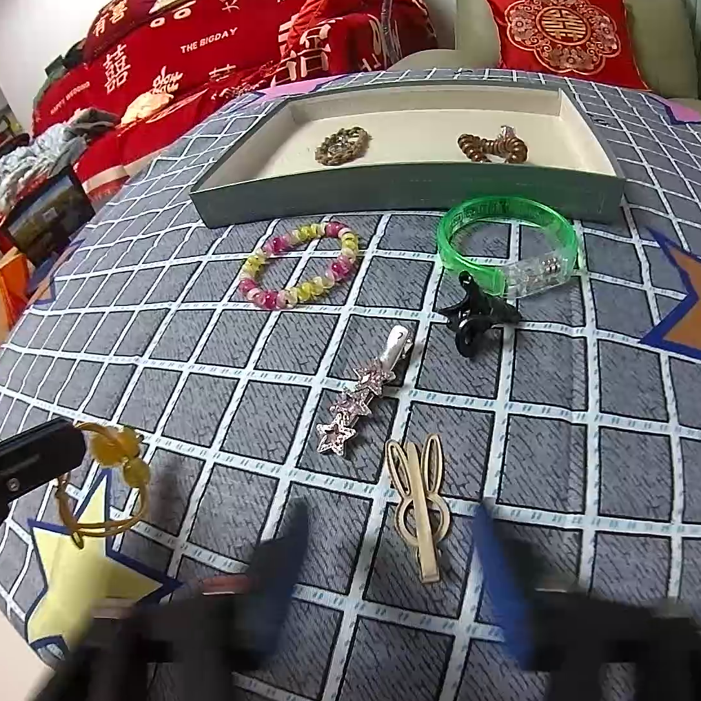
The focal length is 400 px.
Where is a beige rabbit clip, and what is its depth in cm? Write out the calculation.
Location: (420, 511)
Edge pixels: (394, 514), (448, 506)
Span in pixels = sqrt((448 - 394)**2 + (514 - 506)**2) = 55 px
Real span ~ 2.0 cm
Distance from the camera = focal length * real span / span in pixels = 400 * 2.0 / 55 = 14.5 cm
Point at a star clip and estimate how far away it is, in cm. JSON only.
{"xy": [359, 390], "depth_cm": 15.8}
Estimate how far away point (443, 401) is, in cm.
15.8
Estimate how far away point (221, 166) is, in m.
0.252
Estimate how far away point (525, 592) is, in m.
0.078
